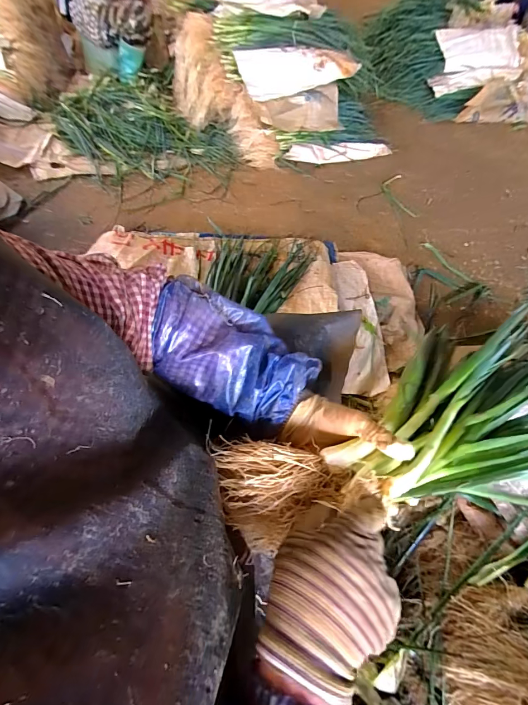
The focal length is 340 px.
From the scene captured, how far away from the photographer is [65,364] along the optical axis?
208 millimetres

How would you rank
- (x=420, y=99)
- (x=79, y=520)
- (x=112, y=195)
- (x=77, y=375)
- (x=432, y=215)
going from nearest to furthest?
(x=79, y=520)
(x=77, y=375)
(x=112, y=195)
(x=432, y=215)
(x=420, y=99)

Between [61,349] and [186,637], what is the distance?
18.3 centimetres

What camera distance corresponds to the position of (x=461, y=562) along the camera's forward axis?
20.30 inches

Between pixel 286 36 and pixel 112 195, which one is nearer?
pixel 112 195

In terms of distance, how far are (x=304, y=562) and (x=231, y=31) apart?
1872 mm

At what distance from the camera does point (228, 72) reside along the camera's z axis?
4.916 ft

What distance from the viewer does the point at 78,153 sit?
1.422m

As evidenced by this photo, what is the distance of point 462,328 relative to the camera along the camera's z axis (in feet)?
3.587

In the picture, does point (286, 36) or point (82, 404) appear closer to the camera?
point (82, 404)

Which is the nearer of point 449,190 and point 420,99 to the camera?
point 449,190

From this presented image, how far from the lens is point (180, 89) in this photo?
1.641m

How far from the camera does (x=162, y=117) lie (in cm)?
153.7

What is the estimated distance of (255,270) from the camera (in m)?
1.147

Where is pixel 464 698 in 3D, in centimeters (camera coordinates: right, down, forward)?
(24.2, 41.7, 40.9)

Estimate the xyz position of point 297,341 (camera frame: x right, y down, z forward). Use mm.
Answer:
(49, -16, 491)

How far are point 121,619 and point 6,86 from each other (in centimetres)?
213.2

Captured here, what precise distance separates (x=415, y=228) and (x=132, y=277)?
1344 mm

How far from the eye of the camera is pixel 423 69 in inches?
76.70

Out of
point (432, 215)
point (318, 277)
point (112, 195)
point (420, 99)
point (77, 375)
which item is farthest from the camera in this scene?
point (420, 99)

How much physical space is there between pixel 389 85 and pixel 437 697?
8.648 feet

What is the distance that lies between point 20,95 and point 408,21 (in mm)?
2170

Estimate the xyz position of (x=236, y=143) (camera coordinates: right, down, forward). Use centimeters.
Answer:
(-12.7, -95.7, 155.4)
